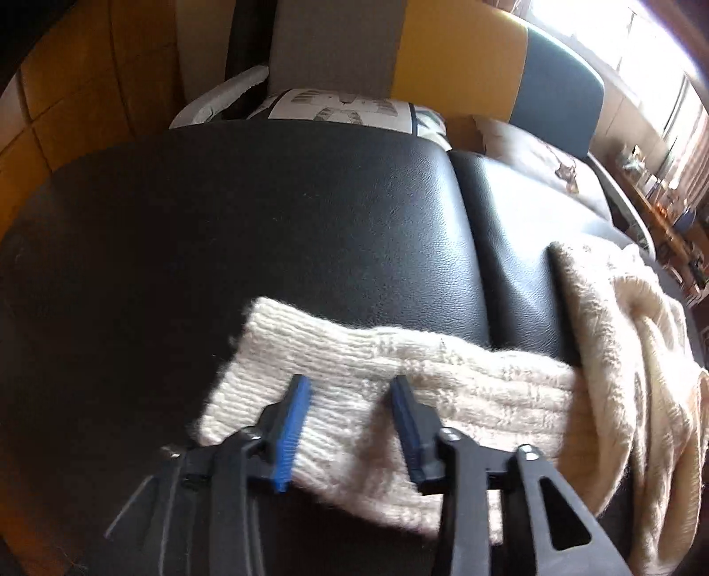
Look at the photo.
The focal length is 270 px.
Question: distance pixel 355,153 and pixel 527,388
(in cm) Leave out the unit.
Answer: 27.4

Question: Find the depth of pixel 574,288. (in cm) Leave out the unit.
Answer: 17.6

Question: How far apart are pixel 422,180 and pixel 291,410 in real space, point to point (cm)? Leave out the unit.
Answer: 24.8

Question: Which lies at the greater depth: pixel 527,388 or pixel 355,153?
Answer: pixel 355,153

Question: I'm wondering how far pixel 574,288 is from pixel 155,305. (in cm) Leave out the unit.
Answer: 32.9

